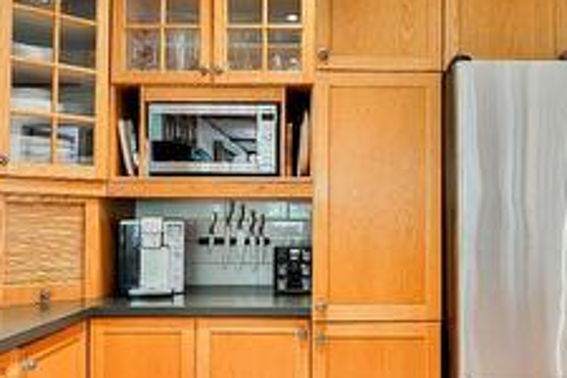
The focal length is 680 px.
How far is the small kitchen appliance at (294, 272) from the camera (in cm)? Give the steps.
Endpoints: (292, 245), (292, 294)
Physical span ≈ 21.6 cm
Span in the image = 294 − 245 = 49 px
Depth = focal length × physical span ÷ span in the image = 680 × 21.6 ÷ 49 = 299.8 cm
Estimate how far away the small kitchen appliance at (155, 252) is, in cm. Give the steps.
Endpoints: (150, 216), (150, 297)
Physical span ≈ 33.5 cm
Span in the image = 297 − 216 = 81 px
Depth = focal length × physical span ÷ span in the image = 680 × 33.5 ÷ 81 = 281.2 cm
